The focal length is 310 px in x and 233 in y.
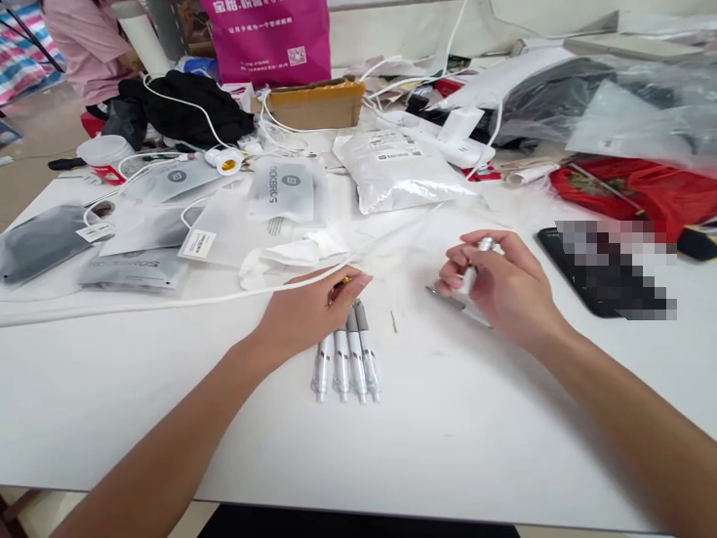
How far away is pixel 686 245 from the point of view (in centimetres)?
47.2

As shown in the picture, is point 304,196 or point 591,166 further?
point 591,166

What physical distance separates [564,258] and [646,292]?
0.095 meters

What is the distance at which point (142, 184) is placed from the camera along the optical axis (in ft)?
1.596

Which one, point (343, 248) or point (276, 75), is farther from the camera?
point (276, 75)

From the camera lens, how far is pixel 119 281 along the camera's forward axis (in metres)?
0.363

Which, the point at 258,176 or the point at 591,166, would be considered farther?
the point at 591,166

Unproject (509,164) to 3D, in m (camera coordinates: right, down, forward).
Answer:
(0.253, -0.238, 0.569)

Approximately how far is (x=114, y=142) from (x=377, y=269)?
55.3 cm

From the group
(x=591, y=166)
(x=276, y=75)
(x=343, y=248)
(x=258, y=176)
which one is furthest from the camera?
(x=276, y=75)

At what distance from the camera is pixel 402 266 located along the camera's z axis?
1.403 feet

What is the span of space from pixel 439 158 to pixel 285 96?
336 millimetres

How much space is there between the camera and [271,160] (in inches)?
19.52

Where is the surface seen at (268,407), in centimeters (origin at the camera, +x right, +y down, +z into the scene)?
(-9.2, 18.5, 30.2)

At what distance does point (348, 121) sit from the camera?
2.083ft

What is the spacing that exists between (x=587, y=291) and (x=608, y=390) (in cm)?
22.5

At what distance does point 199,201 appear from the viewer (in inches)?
17.58

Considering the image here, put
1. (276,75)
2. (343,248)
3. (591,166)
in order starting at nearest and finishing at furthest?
(343,248)
(591,166)
(276,75)

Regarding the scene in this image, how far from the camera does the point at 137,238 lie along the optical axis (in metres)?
0.406

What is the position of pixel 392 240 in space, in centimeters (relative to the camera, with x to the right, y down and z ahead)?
(4.6, -5.5, 45.8)

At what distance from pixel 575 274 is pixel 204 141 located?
0.676 metres

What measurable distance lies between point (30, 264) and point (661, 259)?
0.828 m

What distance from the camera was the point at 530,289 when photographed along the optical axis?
29.0 cm
